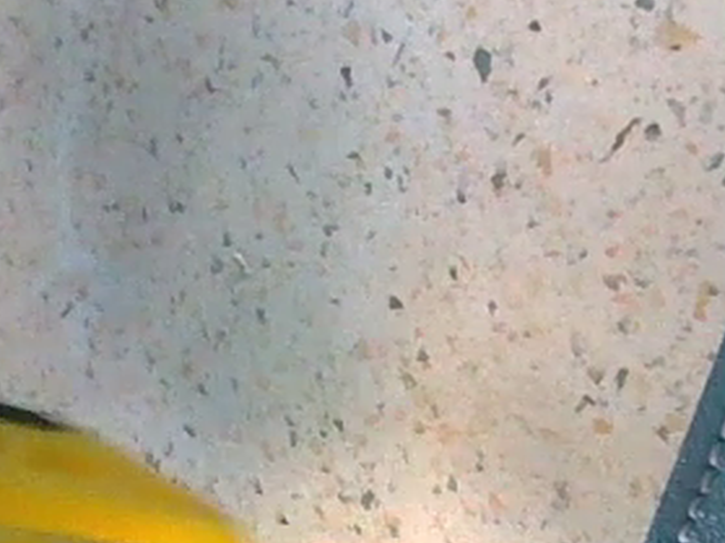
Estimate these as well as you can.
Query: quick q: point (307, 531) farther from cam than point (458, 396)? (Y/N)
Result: Y
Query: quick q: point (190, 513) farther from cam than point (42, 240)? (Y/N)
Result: N
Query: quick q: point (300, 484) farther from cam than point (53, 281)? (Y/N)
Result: N
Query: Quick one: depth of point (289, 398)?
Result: around 18.2 cm
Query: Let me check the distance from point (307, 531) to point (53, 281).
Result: around 9.5 cm
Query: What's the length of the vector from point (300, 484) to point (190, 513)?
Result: around 4.0 cm
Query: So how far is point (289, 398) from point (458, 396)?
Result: around 4.2 cm
